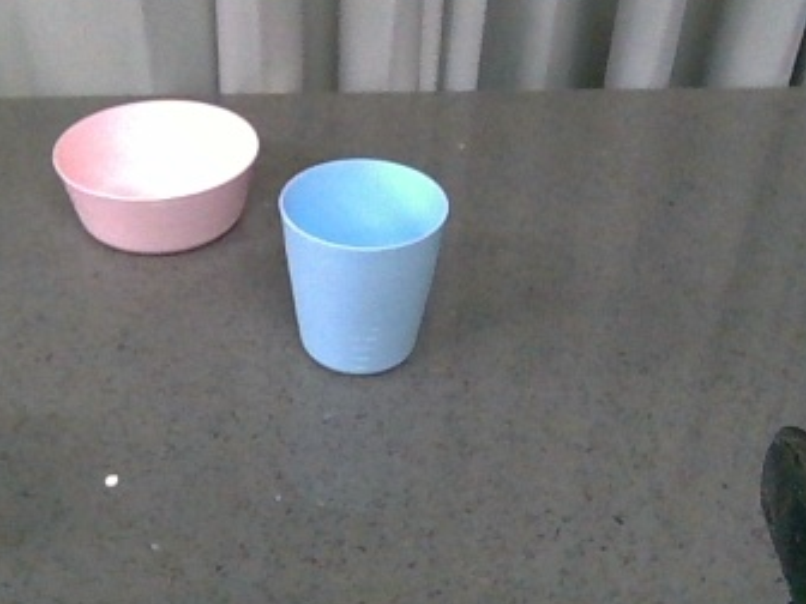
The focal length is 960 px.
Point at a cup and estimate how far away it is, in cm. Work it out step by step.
Pixel: (363, 221)
Edge pixels: (363, 159), (363, 372)
Span in pixels = 372 - 159 = 213 px
Real span: about 10.3 cm
Distance from the camera = focal length * real span / span in pixels = 960 * 10.3 / 213 = 46.4 cm
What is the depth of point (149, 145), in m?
0.609
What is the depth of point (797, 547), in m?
0.094
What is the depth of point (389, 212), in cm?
46.7
